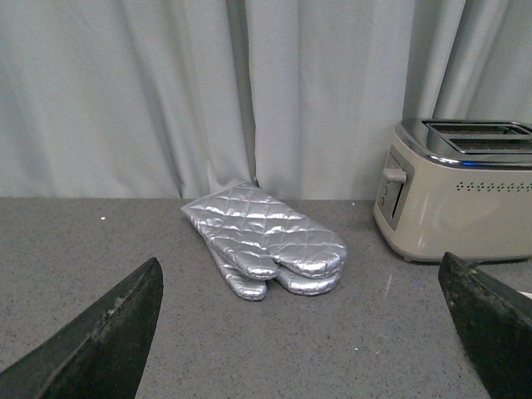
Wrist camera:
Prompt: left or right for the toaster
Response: right

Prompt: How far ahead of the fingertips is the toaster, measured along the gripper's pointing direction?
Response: 0.306 m

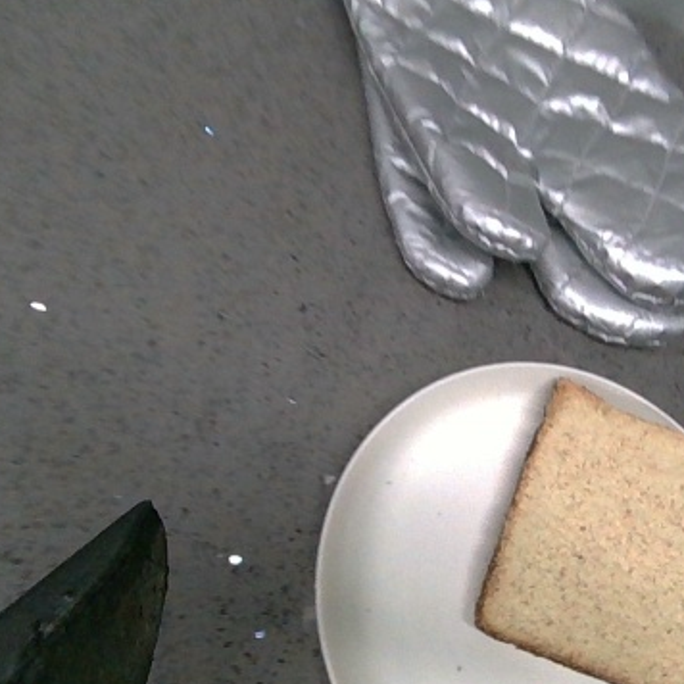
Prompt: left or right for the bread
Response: right

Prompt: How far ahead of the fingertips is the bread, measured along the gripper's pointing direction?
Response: 0.146 m

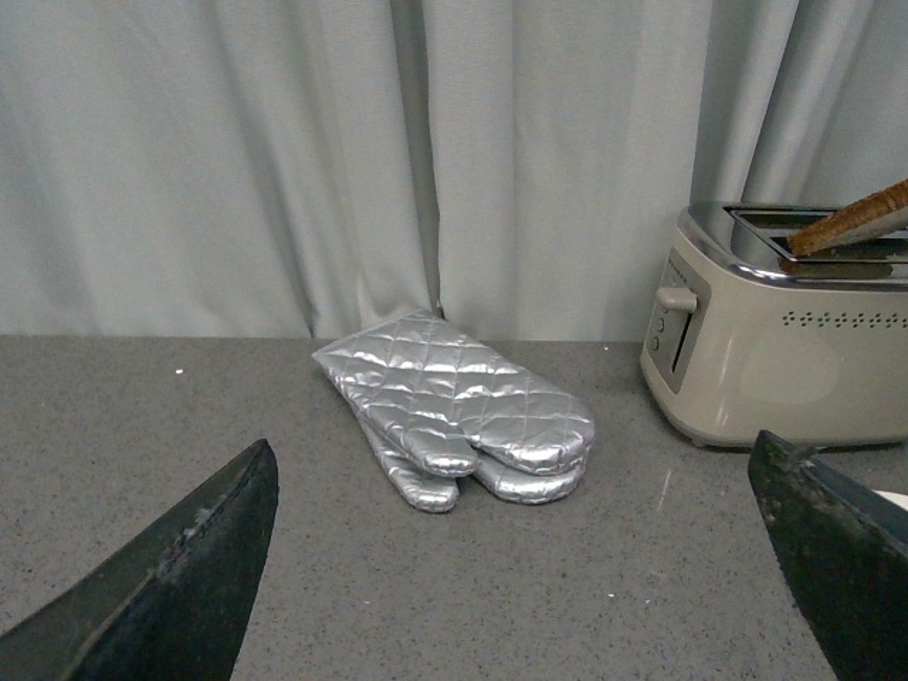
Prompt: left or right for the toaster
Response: right

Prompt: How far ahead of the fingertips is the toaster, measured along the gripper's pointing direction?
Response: 0.307 m

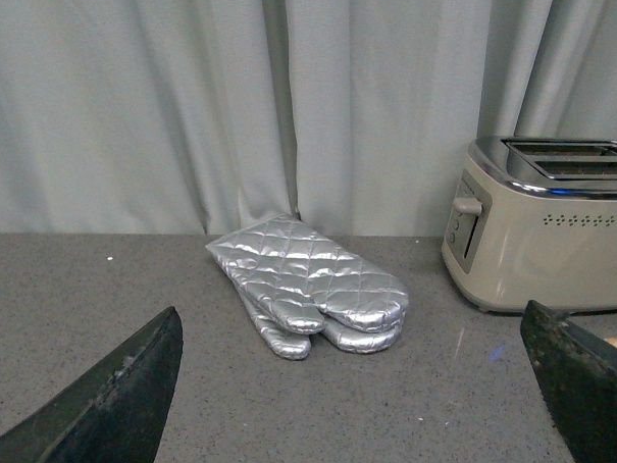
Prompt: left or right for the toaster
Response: right

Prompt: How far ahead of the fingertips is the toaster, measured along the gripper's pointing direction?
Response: 0.307 m

